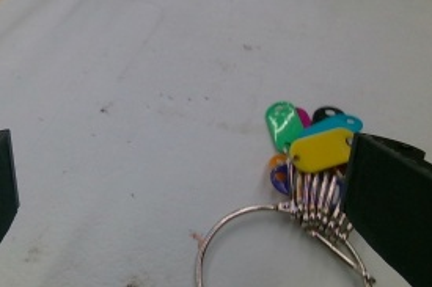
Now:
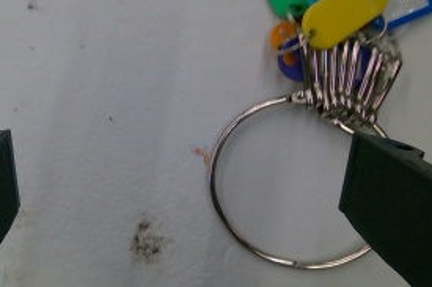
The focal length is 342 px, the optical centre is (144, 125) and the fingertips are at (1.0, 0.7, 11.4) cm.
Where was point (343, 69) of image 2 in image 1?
[322, 193]
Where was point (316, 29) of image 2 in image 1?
[300, 155]
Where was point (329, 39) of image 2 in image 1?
[310, 165]
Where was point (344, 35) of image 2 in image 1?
[323, 166]
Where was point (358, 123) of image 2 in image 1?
[333, 239]
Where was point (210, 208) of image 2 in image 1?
out of view
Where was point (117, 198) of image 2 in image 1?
[116, 257]
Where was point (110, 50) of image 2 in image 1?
[148, 149]
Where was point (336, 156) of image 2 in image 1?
[315, 266]
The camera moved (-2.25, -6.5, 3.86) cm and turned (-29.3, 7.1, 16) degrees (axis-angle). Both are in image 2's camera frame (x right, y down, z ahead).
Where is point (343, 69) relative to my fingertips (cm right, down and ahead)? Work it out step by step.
In image 1: (322, 193)
Lens distortion: small
With the camera's turn undone = (322, 193) rotated by (29.3, -7.1, -16) degrees = (267, -31)
Disparity in y = -31 - 69 = -100 px
Pixels from centre = -31 - 125 = -156 px
Depth = (focal length * move down - pixels from centre * move ahead) / disparity = (342 * (-6.5) - (-156) * 3.86) / (-100) = (-2223 - (-602.16)) / (-100) = -1620.84 / (-100) = 16.2 cm
Right of the camera = (x - centre x) * depth / focal length = (343 - 144) * 16.2 / 342 = 9.4 cm
Down from the camera = (y - centre y) * depth / focal length = (69 - 125) * 16.2 / 342 = -2.7 cm
Offset = (right, down, depth) - fingertips = (9.4, -2.7, 16.2) - (1.0, 0.7, 11.4) = (8.4, -3.4, 4.8) cm
If I closed now, would that point be between the fingertips? no
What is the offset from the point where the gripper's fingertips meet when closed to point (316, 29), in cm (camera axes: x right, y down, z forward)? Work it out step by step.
In image 1: (300, 155)
Lens distortion: small
With the camera's turn undone = (300, 155) rotated by (29.3, -7.1, -16) degrees = (243, -68)
Disparity in y = -68 - 29 = -97 px
Pixels from centre = -68 - 125 = -193 px
Depth = (focal length * move down - pixels from centre * move ahead) / disparity = (342 * (-6.5) - (-193) * 3.86) / (-97) = (-2223 - (-744.98)) / (-97) = -1478.02 / (-97) = 15.2 cm
Right of the camera = (x - centre x) * depth / focal length = (316 - 144) * 15.2 / 342 = 7.6 cm
Down from the camera = (y - centre y) * depth / focal length = (29 - 125) * 15.2 / 342 = -4.3 cm
Offset = (right, down, depth) - fingertips = (7.6, -4.3, 15.2) - (1.0, 0.7, 11.4) = (6.6, -5.0, 3.8) cm
If I closed now, would that point be between the fingertips? no
